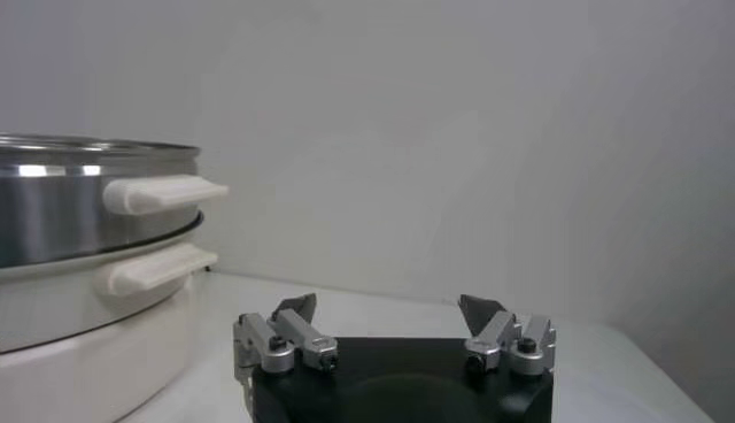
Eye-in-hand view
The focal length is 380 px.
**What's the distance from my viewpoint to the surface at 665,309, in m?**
0.526

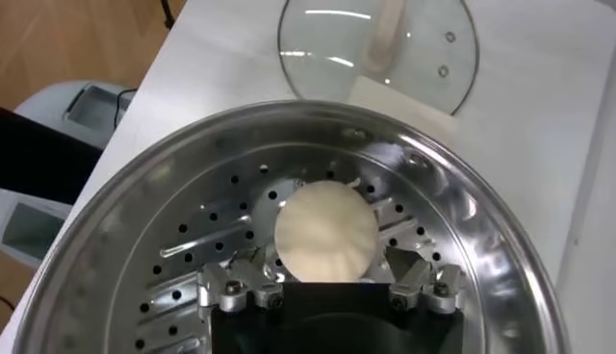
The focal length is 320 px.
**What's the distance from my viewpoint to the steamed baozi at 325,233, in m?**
0.206

